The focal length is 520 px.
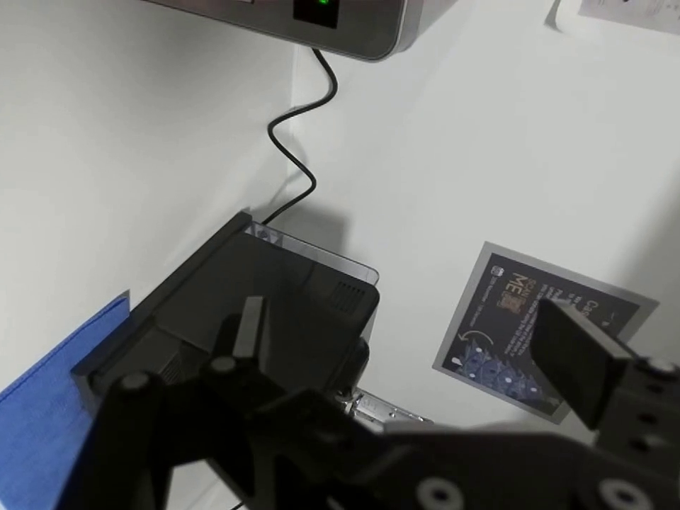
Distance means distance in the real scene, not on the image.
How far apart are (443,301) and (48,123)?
682 millimetres

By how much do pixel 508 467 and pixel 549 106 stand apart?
0.625 metres

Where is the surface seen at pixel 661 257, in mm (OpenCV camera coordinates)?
(418, 3, 701)

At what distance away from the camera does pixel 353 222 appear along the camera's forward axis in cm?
87.9

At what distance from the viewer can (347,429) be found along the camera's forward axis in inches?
3.55

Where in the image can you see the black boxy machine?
(314, 305)

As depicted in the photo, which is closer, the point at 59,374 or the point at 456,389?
the point at 59,374

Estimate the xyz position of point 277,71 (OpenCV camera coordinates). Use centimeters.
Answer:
(-8.4, -24.5, 69.0)

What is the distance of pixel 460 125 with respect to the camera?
699mm

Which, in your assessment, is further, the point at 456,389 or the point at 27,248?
the point at 456,389

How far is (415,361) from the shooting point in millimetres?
1037

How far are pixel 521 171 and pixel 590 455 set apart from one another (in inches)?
25.70

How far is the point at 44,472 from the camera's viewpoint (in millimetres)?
534

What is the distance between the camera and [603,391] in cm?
13.5

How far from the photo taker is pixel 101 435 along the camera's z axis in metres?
0.089

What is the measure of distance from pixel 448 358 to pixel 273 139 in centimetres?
53.0

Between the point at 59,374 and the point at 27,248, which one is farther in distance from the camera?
the point at 59,374

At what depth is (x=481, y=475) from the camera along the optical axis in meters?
0.090
